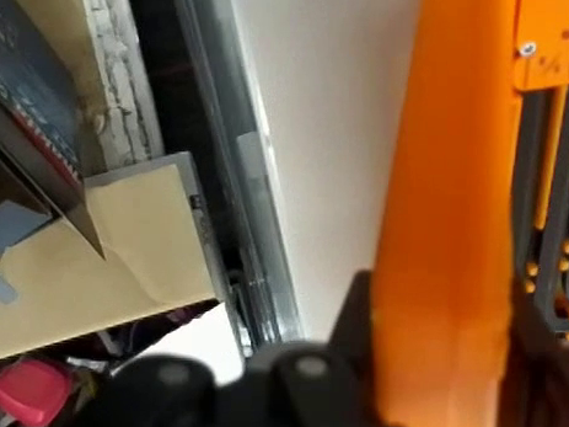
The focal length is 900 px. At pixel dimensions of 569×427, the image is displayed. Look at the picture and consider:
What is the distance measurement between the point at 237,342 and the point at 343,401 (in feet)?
3.629

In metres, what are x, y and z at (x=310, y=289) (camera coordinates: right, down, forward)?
(0.009, 0.027, 0.319)

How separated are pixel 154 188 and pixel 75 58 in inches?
10.91

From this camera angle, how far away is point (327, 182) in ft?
0.950

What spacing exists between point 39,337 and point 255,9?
0.921 metres

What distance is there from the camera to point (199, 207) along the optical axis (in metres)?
1.153

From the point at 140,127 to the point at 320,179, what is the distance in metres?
1.122

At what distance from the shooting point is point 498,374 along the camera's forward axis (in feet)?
0.473

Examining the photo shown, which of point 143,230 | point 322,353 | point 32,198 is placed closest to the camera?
point 322,353

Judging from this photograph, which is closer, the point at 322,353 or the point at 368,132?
the point at 322,353

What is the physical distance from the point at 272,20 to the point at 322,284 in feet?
0.347

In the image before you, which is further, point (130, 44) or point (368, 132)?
point (130, 44)

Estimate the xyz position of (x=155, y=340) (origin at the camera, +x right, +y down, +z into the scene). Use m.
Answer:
(-0.177, 0.173, 1.226)

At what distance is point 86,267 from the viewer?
1102 millimetres

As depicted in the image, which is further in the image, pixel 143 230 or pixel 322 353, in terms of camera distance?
pixel 143 230

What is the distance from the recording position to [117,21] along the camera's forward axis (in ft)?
4.146

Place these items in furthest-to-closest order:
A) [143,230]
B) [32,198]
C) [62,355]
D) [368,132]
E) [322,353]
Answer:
[62,355], [143,230], [32,198], [368,132], [322,353]

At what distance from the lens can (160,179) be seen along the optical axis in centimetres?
112.1

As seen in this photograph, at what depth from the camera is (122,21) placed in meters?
1.266

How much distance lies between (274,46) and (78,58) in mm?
1082

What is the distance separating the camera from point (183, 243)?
113.6cm

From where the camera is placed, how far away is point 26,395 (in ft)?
4.051

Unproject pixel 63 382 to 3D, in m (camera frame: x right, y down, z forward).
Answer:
(-0.313, 0.238, 1.264)
